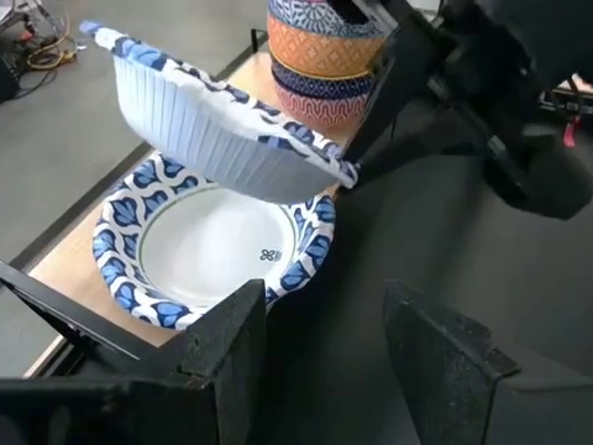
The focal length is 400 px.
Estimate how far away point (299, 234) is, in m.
0.328
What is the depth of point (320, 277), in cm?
48.8
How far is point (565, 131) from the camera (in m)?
0.615
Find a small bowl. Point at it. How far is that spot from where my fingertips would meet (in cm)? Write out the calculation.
Where the fingertips would meet: at (325, 296), depth ≈ 11.0 cm
Small bowl: at (316, 55), depth ≈ 33.6 cm
Ahead = object depth - fingertip depth = 33.6 - 11.0 = 22.6 cm
Right of the fingertips ≈ 1.4 cm
Down from the fingertips ≈ -16.3 cm
Straight-line distance = √(ahead² + right² + down²) = √(22.6² + 1.4² + (-16.3)²) = 27.9 cm
